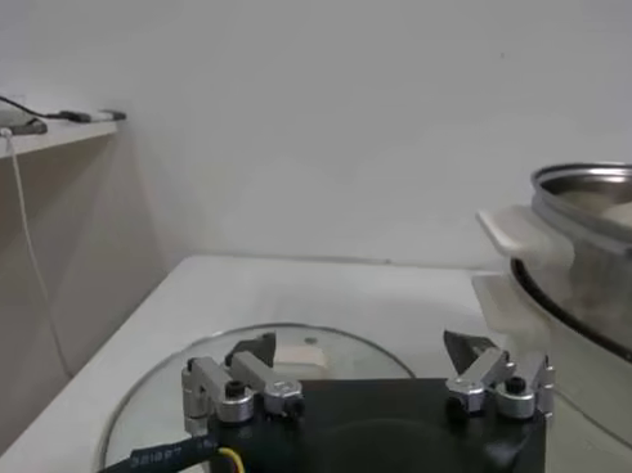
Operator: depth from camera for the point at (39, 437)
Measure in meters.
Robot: Seen from the camera, the point at (39, 437) lies at a depth of 0.361 meters.
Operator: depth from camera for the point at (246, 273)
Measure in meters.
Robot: Seen from the camera, the point at (246, 273) lies at a depth of 0.649 meters.
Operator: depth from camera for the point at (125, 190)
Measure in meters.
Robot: Seen from the camera, the point at (125, 190) lies at a depth of 0.690 meters.
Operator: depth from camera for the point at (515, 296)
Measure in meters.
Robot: Seen from the camera, the point at (515, 296) lies at a depth of 0.311 meters.
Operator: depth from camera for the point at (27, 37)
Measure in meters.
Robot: Seen from the camera, the point at (27, 37) lies at a depth of 0.627 meters.
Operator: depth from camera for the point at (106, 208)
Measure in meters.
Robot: Seen from the camera, the point at (106, 208) lies at a depth of 0.703 meters.
